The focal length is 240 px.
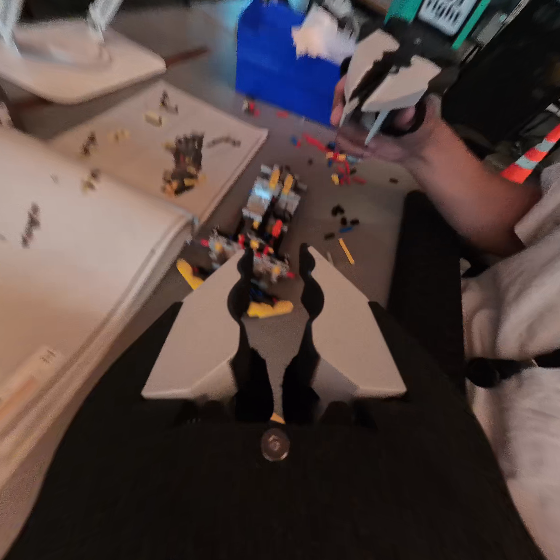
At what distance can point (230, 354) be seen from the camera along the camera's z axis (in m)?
0.07

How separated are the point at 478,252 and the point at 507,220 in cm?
10.2

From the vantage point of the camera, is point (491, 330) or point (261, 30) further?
point (261, 30)

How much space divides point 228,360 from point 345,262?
0.27 m

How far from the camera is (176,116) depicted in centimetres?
36.1

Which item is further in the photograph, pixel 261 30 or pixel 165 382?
pixel 261 30

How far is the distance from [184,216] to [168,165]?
12.1cm

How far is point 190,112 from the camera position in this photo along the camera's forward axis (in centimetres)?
37.6

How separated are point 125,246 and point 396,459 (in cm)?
23.5

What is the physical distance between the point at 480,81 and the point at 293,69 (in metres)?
1.13

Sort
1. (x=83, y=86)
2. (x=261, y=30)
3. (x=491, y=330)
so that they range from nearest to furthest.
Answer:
(x=491, y=330) → (x=83, y=86) → (x=261, y=30)

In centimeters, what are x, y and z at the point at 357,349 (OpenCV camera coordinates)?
(2.5, 2.2, 7.6)

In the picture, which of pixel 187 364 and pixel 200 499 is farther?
pixel 187 364

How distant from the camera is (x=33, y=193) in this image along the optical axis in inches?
7.86

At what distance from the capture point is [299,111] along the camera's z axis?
0.48 meters

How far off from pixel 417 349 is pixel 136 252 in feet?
0.72

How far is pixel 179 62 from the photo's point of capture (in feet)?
1.47

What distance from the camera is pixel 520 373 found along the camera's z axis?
239mm

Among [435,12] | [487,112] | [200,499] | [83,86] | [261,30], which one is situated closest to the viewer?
[200,499]

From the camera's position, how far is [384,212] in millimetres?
404

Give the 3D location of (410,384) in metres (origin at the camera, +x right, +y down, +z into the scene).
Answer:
(0.036, 0.029, 0.066)

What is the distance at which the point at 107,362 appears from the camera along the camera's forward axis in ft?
0.61

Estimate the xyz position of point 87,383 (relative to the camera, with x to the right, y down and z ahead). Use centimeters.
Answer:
(-14.3, 7.7, 17.6)
